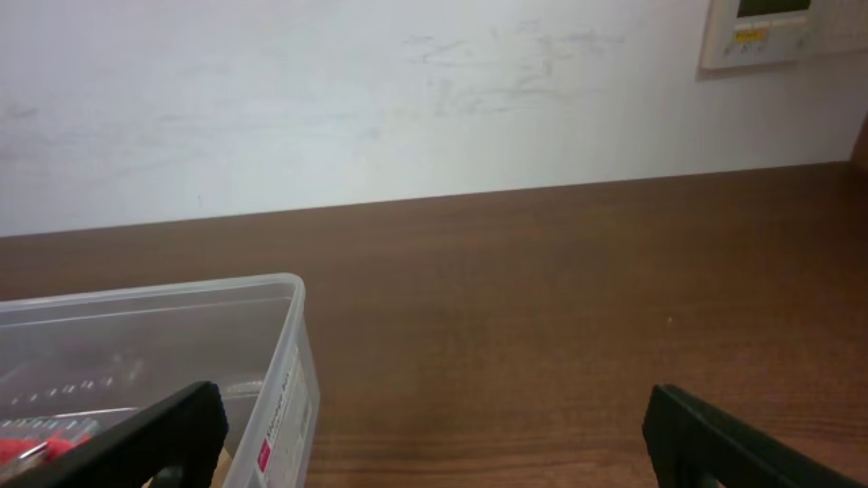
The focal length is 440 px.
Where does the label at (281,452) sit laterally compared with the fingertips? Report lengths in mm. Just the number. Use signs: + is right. -74
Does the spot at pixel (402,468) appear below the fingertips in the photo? yes
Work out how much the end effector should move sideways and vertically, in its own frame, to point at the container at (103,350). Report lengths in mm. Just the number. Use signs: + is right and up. [-231, -126]
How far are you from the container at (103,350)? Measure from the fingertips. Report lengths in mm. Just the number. 316
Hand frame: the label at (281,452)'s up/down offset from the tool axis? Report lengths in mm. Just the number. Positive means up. -114
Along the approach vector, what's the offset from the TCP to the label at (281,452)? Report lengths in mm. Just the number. 82
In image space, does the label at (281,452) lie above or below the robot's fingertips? below
